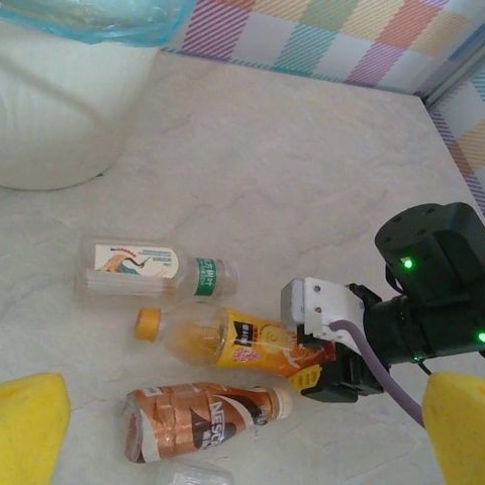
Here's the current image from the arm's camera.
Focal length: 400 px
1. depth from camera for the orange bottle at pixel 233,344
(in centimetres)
~36.8 cm.
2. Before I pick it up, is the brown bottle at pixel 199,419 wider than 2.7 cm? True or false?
True.
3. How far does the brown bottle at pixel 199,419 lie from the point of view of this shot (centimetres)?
~32.8 cm.
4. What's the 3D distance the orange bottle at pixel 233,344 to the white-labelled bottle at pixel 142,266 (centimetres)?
~11.1 cm.
